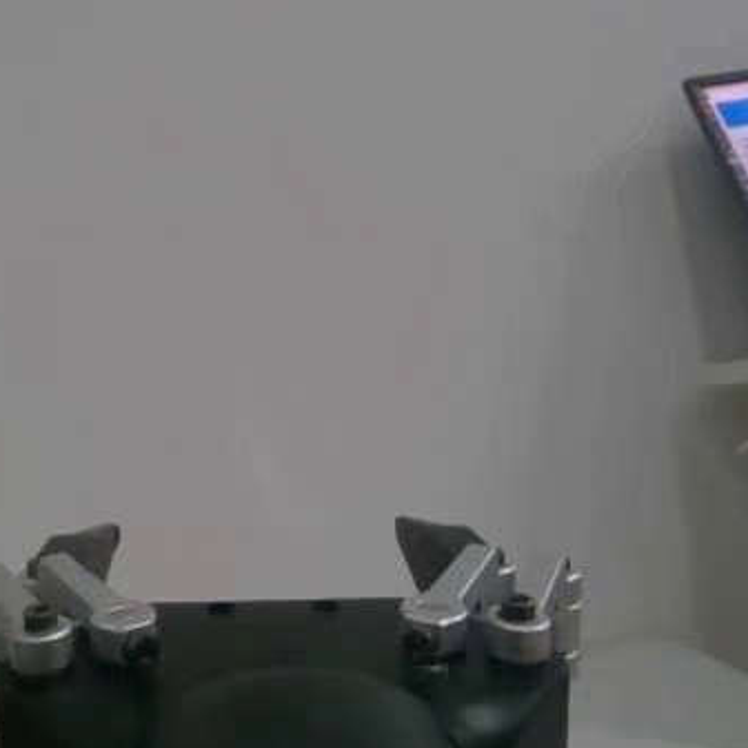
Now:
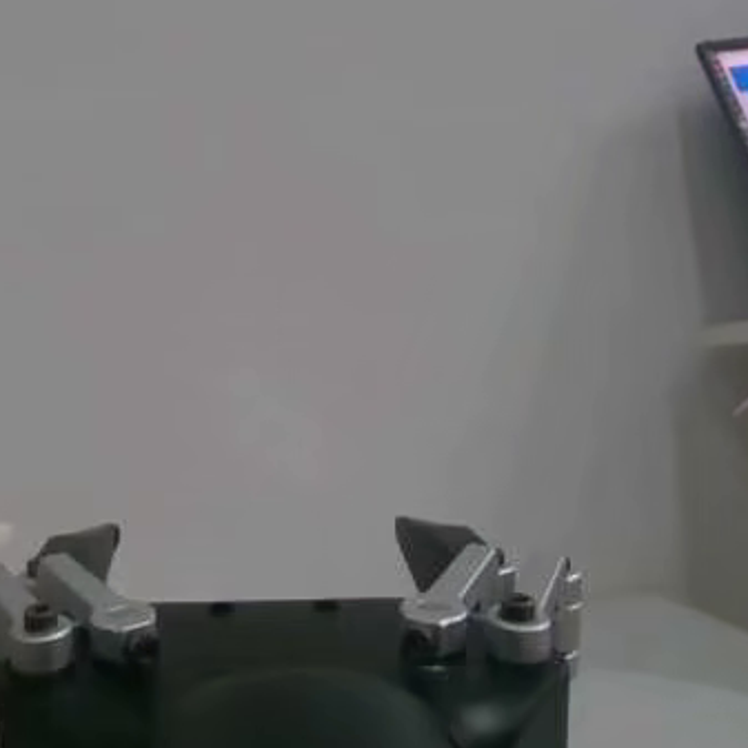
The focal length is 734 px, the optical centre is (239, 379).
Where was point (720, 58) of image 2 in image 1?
[707, 94]
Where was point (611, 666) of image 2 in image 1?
[619, 722]
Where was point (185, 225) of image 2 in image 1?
[178, 278]
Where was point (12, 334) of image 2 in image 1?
[8, 392]
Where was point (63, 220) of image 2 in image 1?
[56, 278]
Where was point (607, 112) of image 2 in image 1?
[596, 150]
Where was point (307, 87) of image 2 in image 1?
[295, 137]
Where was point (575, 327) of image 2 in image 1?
[573, 367]
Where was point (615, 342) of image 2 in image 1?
[614, 381]
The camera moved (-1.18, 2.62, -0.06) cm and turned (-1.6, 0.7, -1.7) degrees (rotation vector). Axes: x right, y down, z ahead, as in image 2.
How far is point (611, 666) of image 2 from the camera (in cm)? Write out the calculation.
Same point in image 1: (619, 722)
Lens distortion: small
Without the rotation = (619, 722) rotated by (1.6, -0.7, 1.7) degrees = (593, 706)
Disparity in y = 706 - 666 = 40 px
Pixels from centre = 706 - 379 = 327 px
Depth = (focal length * move down - pixels from centre * move ahead) / disparity = (734 * 2.62 - 327 * (-0.06)) / 40 = (1923.08 - (-19.62)) / 40 = 1942.7 / 40 = 48.6 cm
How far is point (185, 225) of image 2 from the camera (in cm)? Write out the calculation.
Same point in image 1: (178, 278)
Lens distortion: small
Without the rotation = (178, 278) rotated by (1.6, -0.7, 1.7) degrees = (172, 255)
Disparity in y = 255 - 225 = 30 px
Pixels from centre = 255 - 379 = -124 px
Depth = (focal length * move down - pixels from centre * move ahead) / disparity = (734 * 2.62 - (-124) * (-0.06)) / 30 = (1923.08 - 7.44) / 30 = 1915.64 / 30 = 63.9 cm
